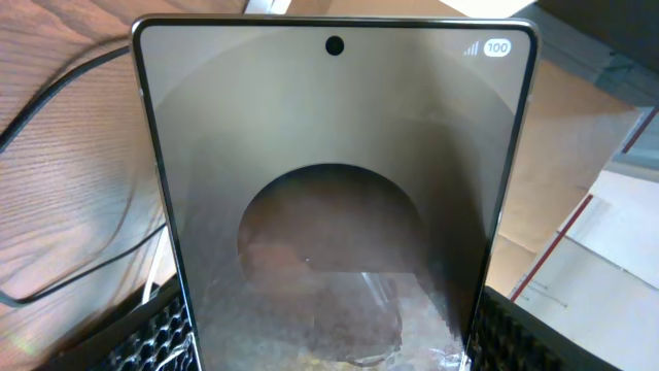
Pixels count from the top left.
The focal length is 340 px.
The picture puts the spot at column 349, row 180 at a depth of 7.8 centimetres.
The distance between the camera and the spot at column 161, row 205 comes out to 47.2 centimetres.
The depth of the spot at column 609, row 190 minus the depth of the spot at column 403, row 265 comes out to 241.1 centimetres.
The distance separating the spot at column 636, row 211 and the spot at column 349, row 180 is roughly 305.1 centimetres.
